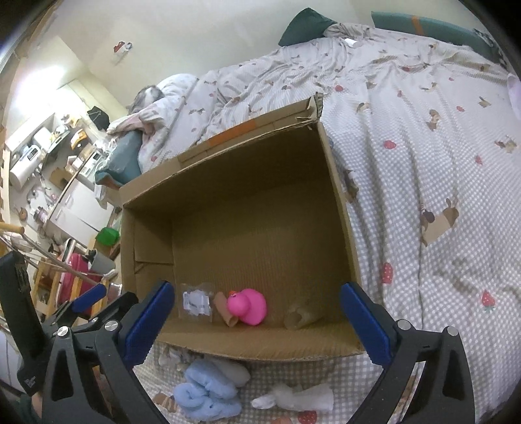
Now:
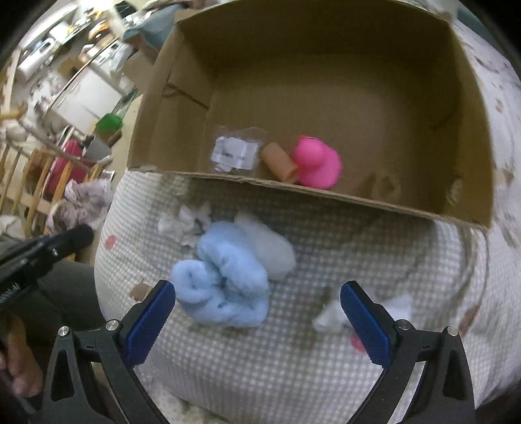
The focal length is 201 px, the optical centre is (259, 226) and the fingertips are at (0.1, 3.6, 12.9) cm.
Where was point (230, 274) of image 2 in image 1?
[212, 388]
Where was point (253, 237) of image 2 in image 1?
[219, 365]
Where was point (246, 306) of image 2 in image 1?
[227, 404]
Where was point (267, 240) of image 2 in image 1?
[229, 366]
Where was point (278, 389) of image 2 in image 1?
out of view
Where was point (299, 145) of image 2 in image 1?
[229, 302]
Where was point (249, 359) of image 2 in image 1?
out of view
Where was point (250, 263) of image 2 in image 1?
[222, 381]
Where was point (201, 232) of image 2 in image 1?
[187, 362]
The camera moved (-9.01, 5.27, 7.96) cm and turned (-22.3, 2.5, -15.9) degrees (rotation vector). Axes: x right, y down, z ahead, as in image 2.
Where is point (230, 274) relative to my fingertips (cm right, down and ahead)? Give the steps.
Same point in image 1: (212, 388)
Lens distortion: too large to triangulate
Estimated depth ~ 12.7 cm
Right of the camera = (x - centre x) * depth / focal length = (230 - 259) * 12.7 / 201 = -1.8 cm
Down from the camera = (y - centre y) * depth / focal length = (274 - 226) * 12.7 / 201 = 3.0 cm
From the fingertips = (right, down, depth) - fingertips = (-1.8, 3.0, 12.7) - (0.1, 3.6, 12.9) = (-1.9, -0.6, -0.2) cm
Between the fingers? yes
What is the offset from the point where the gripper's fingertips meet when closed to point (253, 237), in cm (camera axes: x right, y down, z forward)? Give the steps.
Same point in image 1: (219, 365)
Lens distortion: too large to triangulate
Estimated depth ~ 13.4 cm
Right of the camera = (x - centre x) * depth / focal length = (253 - 259) * 13.4 / 201 = -0.4 cm
Down from the camera = (y - centre y) * depth / focal length = (237 - 226) * 13.4 / 201 = 0.7 cm
From the fingertips = (right, down, depth) - fingertips = (-0.4, 0.7, 13.4) - (0.1, 3.6, 12.9) = (-0.5, -2.9, 0.5) cm
Between the fingers? no
